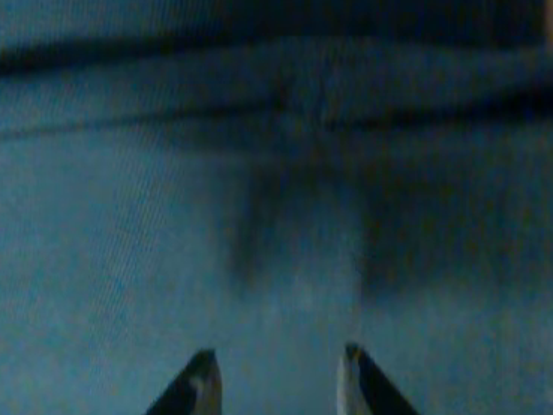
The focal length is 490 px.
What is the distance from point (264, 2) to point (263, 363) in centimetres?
8.4

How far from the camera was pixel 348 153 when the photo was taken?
9.8 centimetres

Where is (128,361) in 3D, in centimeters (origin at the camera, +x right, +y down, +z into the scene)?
(-3.8, 4.0, 12.6)

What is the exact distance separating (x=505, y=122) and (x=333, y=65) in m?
0.035

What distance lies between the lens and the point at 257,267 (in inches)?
4.36

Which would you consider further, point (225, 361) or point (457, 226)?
point (225, 361)

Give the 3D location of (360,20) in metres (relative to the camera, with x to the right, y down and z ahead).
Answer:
(0.015, -0.033, 0.087)

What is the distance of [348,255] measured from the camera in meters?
0.108

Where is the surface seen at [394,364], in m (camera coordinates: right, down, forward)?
(0.029, 0.039, 0.120)

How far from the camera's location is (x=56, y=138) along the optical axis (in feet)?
0.331

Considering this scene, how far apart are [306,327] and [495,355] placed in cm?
4.6

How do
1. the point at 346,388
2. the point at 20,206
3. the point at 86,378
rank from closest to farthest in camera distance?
the point at 346,388 < the point at 20,206 < the point at 86,378

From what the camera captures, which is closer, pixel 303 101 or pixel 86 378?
pixel 303 101

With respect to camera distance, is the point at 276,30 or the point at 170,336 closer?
the point at 276,30

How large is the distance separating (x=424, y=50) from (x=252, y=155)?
0.125 feet

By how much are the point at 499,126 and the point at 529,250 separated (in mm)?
29

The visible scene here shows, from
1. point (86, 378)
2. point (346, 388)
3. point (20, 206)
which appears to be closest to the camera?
point (346, 388)

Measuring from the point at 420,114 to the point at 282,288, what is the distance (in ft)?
0.161

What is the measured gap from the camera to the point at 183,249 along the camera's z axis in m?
0.110

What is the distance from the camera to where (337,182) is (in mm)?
101

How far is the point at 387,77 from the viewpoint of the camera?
90mm

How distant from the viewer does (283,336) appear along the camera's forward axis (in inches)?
4.68

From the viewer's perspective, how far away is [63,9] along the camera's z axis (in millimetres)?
90
